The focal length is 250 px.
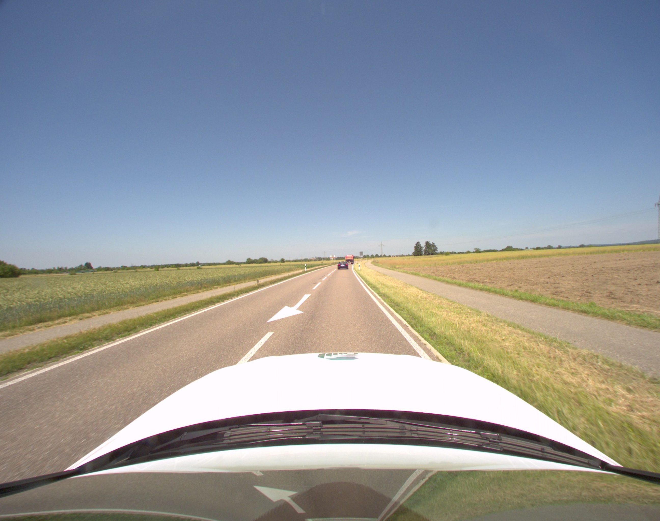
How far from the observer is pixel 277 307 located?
7931mm

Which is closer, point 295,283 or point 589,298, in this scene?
point 589,298

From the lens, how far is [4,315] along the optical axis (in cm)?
863

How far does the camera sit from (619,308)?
27.4 feet

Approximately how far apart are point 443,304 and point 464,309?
2.44ft

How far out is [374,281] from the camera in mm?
16102

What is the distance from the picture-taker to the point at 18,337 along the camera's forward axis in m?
7.67

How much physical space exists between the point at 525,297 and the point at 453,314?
18.6ft

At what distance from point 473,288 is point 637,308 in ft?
20.6

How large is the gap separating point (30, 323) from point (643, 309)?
21013 millimetres

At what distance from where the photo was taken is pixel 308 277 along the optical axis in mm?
21561

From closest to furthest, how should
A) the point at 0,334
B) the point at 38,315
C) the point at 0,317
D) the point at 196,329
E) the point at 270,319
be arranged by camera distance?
the point at 196,329, the point at 270,319, the point at 0,334, the point at 0,317, the point at 38,315

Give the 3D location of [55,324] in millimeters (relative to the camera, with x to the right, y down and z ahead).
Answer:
(-10277, 2394, 9082)

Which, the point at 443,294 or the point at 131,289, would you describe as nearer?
the point at 443,294

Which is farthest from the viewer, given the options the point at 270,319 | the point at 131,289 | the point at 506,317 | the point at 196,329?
the point at 131,289

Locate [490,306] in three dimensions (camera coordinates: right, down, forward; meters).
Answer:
(5.65, 1.70, 8.97)

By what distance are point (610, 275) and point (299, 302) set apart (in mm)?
22423

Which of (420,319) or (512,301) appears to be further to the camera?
(512,301)

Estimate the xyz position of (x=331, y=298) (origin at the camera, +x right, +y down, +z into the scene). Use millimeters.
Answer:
(-127, 1544, 9790)

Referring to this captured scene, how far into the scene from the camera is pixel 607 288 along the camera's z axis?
12118mm

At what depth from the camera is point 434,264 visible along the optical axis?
49.6 meters

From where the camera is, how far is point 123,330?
5.57m

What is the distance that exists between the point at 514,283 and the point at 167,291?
22393mm
